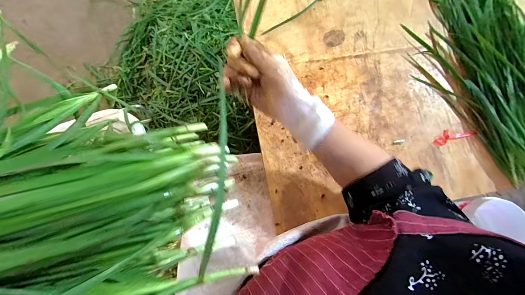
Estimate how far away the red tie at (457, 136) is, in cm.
47.6
